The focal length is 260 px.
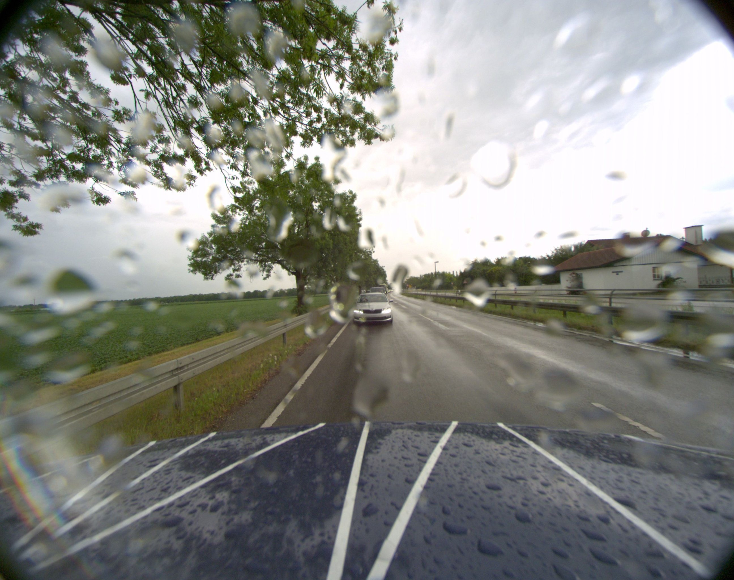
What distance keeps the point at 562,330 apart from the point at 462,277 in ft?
160

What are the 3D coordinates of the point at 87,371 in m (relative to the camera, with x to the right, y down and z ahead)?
(-11.20, 3.14, 10.27)

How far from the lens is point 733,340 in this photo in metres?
6.19

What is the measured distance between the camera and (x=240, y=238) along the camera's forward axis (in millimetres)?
16746

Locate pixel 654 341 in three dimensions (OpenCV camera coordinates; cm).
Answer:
(739, 125, 665)

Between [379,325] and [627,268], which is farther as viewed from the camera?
[627,268]

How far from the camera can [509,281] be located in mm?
36509

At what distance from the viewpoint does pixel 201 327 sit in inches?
878

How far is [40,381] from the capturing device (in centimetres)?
909

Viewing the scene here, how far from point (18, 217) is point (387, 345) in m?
10.1

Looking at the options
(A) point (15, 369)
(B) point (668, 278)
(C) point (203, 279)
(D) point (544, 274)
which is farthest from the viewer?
(D) point (544, 274)

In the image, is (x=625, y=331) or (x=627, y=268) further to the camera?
(x=627, y=268)

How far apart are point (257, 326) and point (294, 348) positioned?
15.9 metres

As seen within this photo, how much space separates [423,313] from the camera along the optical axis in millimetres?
16886

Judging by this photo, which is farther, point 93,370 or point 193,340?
point 193,340

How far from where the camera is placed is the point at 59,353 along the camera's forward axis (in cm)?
1330

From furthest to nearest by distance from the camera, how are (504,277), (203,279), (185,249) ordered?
(504,277) > (203,279) > (185,249)

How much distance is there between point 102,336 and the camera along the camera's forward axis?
20.5 metres

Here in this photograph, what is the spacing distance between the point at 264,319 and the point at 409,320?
19.8 metres

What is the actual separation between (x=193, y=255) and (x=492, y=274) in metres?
38.7

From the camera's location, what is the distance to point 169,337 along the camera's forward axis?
17.1m

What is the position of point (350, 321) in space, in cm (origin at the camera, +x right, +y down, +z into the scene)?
(-94, 152, 1354)

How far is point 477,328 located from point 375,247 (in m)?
33.7
